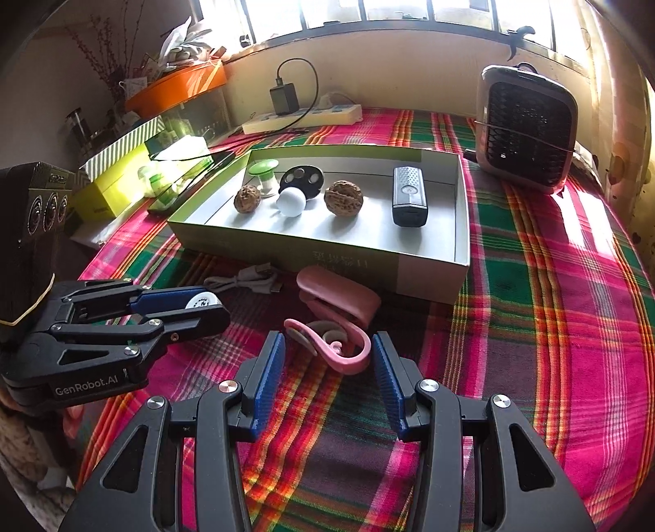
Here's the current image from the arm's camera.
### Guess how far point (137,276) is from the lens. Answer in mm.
217 mm

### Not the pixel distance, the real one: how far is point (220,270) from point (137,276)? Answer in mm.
119 mm

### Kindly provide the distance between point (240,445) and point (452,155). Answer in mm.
272 mm

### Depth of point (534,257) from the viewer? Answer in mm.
146 mm

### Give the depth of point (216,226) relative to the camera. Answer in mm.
169 mm

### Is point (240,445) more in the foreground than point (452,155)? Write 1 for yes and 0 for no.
1

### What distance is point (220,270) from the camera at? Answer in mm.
193 mm

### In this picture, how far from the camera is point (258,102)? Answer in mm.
526 mm

